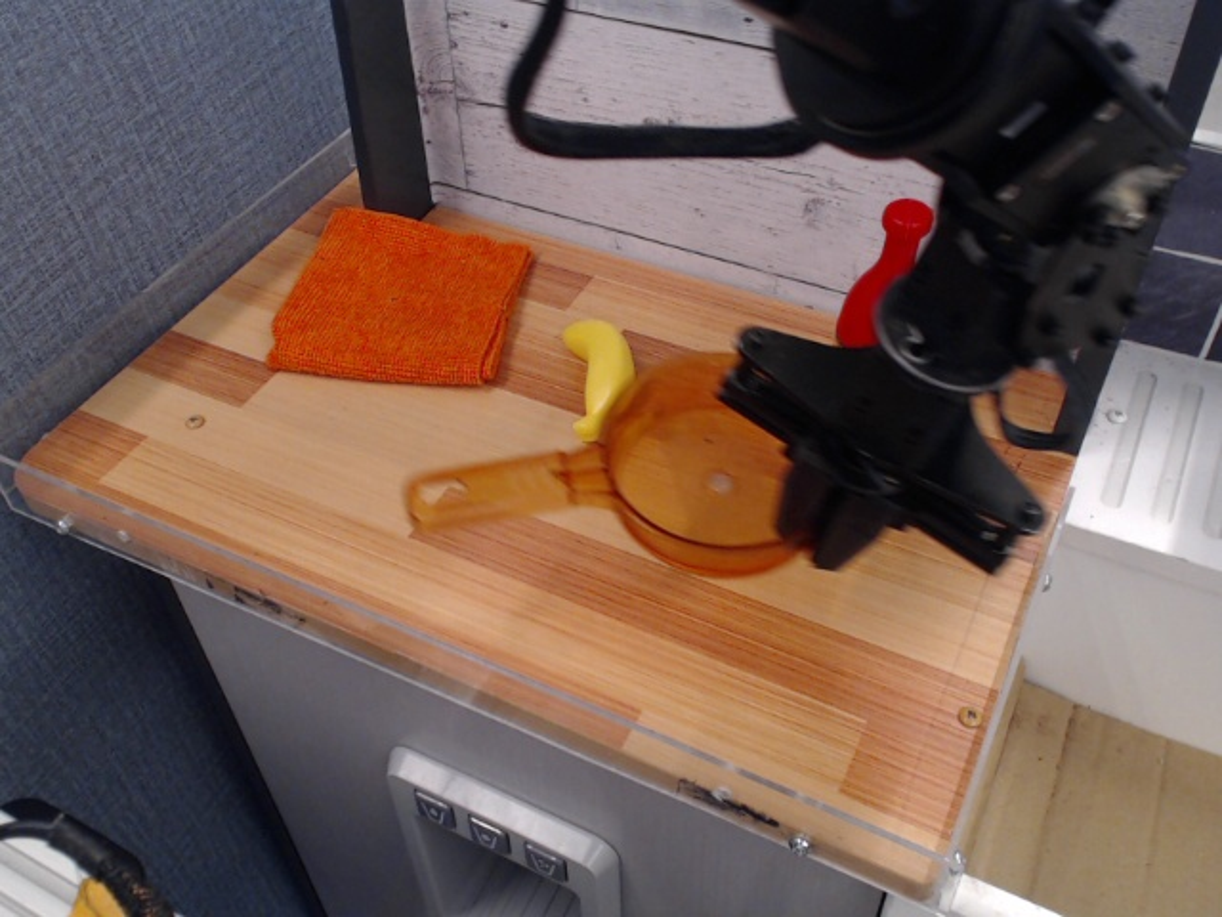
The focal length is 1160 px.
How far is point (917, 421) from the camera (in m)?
0.319
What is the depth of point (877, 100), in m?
0.187
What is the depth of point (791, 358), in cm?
35.0
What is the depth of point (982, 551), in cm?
34.8
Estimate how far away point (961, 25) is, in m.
0.179
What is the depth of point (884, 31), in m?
0.173
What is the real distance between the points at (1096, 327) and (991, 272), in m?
0.037
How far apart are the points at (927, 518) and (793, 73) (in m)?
0.188
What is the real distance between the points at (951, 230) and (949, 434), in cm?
8.4
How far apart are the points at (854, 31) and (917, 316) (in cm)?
14.0
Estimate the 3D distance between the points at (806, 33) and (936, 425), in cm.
16.2
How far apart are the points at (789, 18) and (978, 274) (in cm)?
12.3
